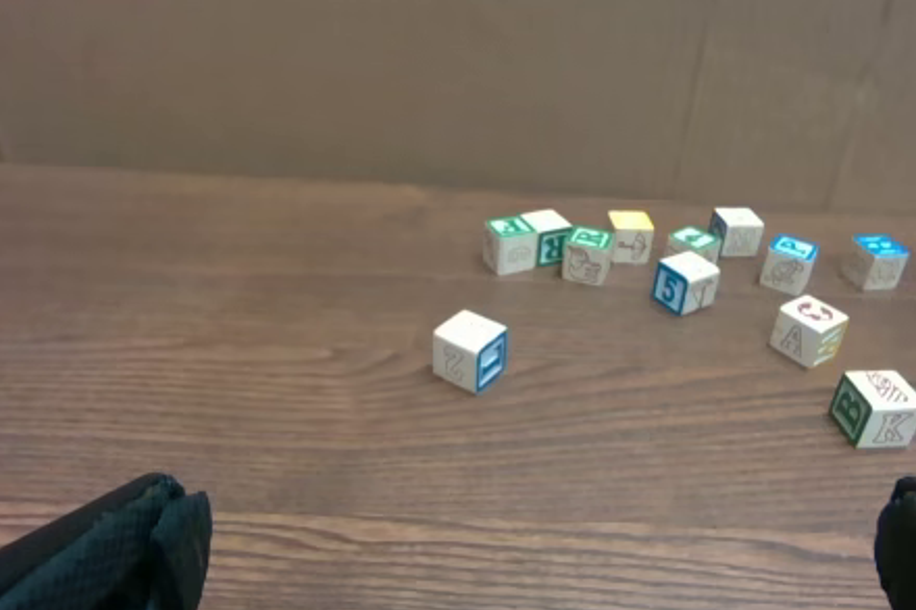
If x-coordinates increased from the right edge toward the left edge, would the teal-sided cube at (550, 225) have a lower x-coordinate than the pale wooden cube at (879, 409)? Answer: no
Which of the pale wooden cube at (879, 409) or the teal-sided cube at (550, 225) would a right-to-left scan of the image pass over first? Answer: the pale wooden cube
